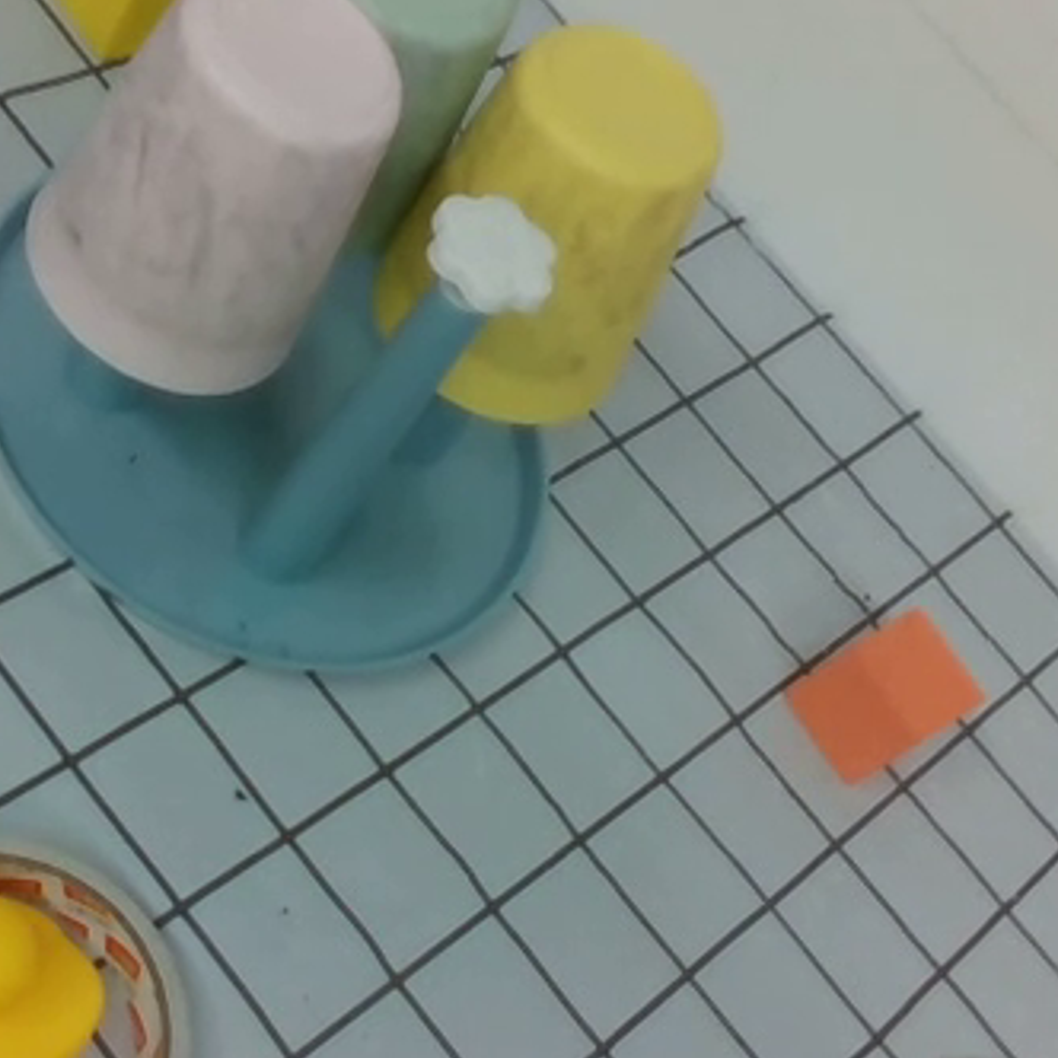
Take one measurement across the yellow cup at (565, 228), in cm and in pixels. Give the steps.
Actual span ≈ 6.6 cm
Opposite edges: (442, 167), (664, 278)
Span in pixels = √((664 - 442)² + (278 - 167)²) = 248 px
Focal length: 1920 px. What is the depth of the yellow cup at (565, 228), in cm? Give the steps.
Depth = focal length · actual span / span in pixels = 1920 · 6.6 / 248 = 51.1 cm
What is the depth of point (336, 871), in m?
0.52
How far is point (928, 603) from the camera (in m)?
0.67
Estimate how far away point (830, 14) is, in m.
0.67
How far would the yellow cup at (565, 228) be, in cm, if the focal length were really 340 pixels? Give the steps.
Depth = focal length · actual span / span in pixels = 340 · 6.6 / 248 = 9.0 cm
